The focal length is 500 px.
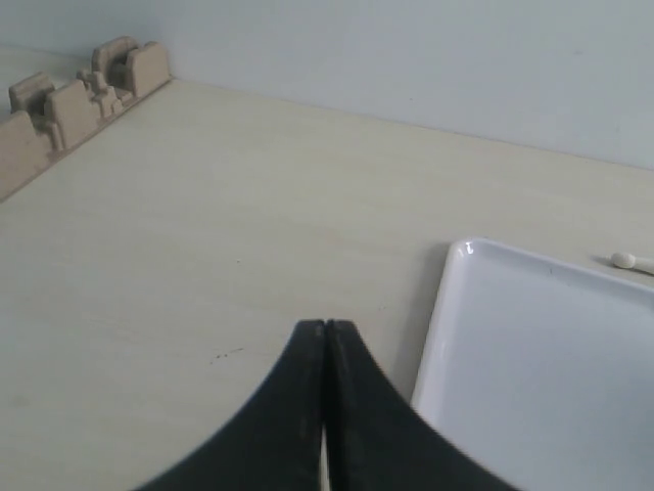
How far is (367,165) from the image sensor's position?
1.889ft

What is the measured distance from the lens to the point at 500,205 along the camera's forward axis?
1.750ft

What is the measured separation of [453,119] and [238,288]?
40.7cm

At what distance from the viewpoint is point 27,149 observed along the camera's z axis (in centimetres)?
47.6

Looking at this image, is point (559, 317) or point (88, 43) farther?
point (88, 43)

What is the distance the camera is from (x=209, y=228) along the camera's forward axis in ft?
1.471

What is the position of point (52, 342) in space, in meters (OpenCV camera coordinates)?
(-0.179, 0.078, 0.333)

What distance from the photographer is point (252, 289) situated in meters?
0.390

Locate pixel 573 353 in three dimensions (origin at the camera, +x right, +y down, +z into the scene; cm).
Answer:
(18.1, 9.5, 36.9)

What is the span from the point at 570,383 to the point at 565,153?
0.391m

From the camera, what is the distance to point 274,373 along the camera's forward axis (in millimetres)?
90

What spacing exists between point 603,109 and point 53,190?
24.26 inches

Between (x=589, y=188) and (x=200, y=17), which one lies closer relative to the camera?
(x=589, y=188)

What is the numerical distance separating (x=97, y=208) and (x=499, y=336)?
35.8 cm

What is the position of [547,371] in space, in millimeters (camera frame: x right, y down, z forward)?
(154, 104, 353)

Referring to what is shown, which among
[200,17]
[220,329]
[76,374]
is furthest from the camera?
[200,17]

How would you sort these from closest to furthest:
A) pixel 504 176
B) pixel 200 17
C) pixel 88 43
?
1. pixel 504 176
2. pixel 200 17
3. pixel 88 43

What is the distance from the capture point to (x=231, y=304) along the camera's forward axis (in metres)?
0.376

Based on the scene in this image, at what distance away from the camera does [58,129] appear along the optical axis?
0.517m

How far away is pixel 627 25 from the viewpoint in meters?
0.560

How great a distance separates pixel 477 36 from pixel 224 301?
1.440 ft

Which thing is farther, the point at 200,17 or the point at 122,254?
the point at 200,17

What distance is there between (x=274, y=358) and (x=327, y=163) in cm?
28.3
